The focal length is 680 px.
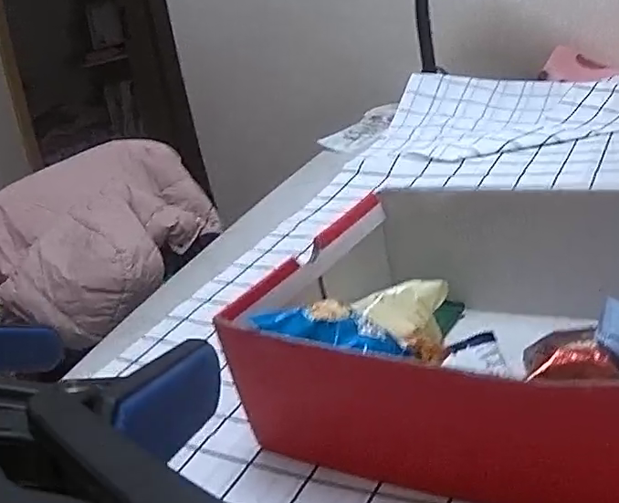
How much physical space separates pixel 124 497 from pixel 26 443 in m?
0.026

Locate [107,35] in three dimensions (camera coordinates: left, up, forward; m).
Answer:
(1.113, 1.109, 3.396)

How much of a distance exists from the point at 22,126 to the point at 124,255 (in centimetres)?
143.1

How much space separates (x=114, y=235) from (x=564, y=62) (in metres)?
0.894

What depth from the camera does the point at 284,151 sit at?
1537mm

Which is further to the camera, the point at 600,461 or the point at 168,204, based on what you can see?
the point at 168,204

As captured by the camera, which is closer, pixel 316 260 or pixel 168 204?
pixel 316 260

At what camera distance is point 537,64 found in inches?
48.48

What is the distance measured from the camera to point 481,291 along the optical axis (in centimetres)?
54.8

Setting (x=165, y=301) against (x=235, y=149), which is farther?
(x=235, y=149)

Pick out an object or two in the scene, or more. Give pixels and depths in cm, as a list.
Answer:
- shiny red-brown packet (567, 357): 37.6 cm
- blue bag (311, 330): 39.5 cm
- red box (457, 425): 33.8 cm
- pale yellow packet (403, 302): 47.9 cm

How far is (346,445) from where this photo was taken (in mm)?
404

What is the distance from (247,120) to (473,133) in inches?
26.72

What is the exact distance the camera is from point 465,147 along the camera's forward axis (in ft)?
3.061

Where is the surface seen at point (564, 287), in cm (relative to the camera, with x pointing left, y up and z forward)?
(-19.6, -3.0, 50.2)

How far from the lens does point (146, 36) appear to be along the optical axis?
9.684 feet

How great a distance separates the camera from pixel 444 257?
0.556m

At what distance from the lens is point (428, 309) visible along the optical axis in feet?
1.584
